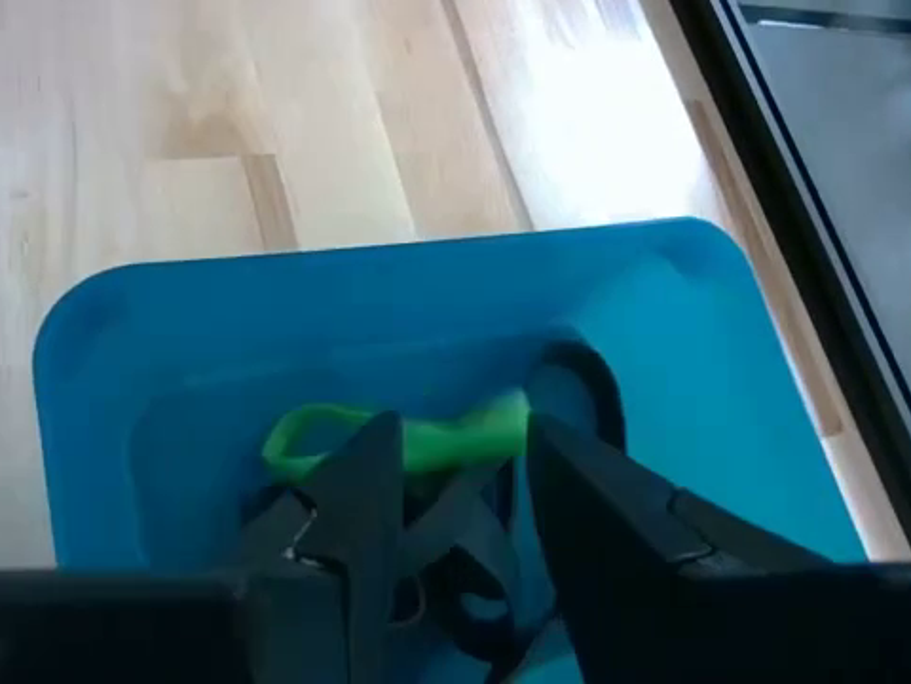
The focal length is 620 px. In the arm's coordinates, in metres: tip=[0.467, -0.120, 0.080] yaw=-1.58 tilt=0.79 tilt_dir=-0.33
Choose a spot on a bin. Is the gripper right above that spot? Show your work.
Bin: pixel (196, 325)
Spot straight below the gripper: (366, 501)
Offset right in the picture ~ -0.053 m
Offset up in the picture ~ 0.034 m
Picture right, in the arm's axes = (cos(yaw), sin(yaw)) = (cos(-1.58), sin(-1.58)) = (-0.009, -1.000)
Picture up, in the arm's axes = (-sin(yaw), cos(yaw)) = (1.000, -0.009)
Move = offset right * picture right + offset up * picture up = -0.053 * (-0.009, -1.000) + 0.034 * (1.000, -0.009) = (0.034, 0.053) m
Target = tip + move = (0.467, -0.120) + (0.034, 0.053) = (0.501, -0.067) m
Length of the move = sqrt(0.034**2 + 0.053**2) = 0.063 m
Lined up (within 0.02 m)? 0.063 >= 0.02, so no
